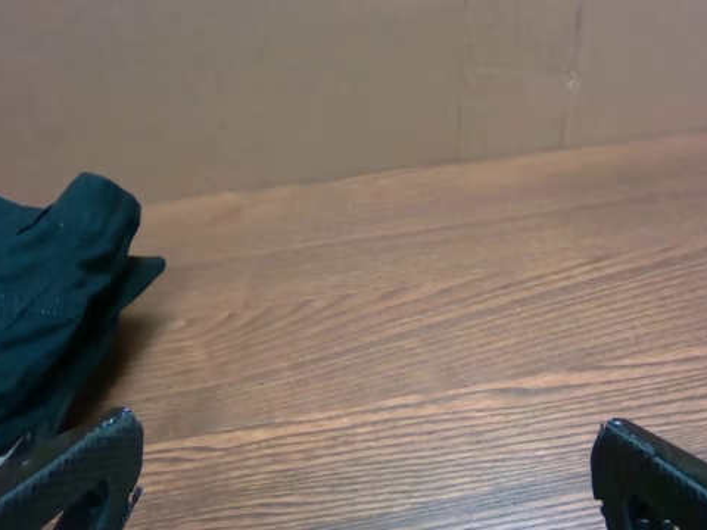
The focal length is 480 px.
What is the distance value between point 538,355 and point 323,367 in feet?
0.496

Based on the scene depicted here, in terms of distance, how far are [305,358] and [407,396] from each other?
0.082 meters

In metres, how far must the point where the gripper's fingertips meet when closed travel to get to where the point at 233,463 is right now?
0.216

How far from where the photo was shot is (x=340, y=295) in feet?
1.345

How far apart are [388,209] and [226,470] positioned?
334 millimetres

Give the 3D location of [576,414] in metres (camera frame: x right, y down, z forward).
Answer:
(0.136, 0.091, 0.286)

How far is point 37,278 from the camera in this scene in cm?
26.6

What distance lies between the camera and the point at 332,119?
1.907 ft

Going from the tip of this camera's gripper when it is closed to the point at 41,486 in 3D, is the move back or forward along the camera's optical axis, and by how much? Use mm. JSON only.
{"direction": "back", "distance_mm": 26}

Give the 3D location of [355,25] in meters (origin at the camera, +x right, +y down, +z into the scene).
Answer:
(0.003, -0.265, 0.530)

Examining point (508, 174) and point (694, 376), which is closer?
point (694, 376)

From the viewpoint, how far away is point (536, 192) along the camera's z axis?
0.538 m

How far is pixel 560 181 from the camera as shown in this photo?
0.555 metres

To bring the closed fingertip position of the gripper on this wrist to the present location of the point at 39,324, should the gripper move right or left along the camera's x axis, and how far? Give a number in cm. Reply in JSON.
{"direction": "left", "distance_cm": 16.4}

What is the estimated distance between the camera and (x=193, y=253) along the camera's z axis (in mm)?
491

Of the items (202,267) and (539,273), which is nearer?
(539,273)

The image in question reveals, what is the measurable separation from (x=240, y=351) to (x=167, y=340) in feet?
0.211

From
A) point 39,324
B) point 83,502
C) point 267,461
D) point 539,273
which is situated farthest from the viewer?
point 539,273

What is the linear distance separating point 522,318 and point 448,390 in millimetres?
94

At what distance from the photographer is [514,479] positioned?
25.5cm

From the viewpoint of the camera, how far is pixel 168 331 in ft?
1.276

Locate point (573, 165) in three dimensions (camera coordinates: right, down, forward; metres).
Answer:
(0.278, -0.125, 0.591)

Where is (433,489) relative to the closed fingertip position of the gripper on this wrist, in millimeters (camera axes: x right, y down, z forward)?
(41, 87, 160)

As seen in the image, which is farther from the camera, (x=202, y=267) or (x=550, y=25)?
(x=550, y=25)

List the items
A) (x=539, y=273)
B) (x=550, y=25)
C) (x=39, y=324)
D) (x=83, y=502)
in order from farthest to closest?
(x=550, y=25)
(x=539, y=273)
(x=39, y=324)
(x=83, y=502)

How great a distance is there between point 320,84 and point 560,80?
11.94 inches

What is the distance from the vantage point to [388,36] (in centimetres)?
53.9
